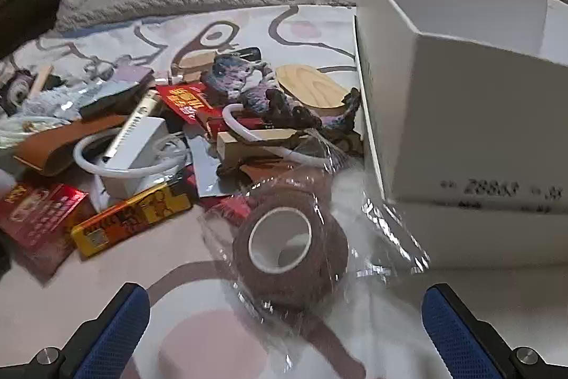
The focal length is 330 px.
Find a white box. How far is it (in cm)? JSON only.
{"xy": [526, 138], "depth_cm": 9.4}
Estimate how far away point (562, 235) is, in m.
0.121
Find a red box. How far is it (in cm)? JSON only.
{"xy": [39, 211], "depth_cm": 16.5}
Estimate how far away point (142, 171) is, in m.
0.180
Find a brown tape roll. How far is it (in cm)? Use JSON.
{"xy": [291, 247], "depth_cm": 12.7}
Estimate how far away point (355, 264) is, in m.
0.157
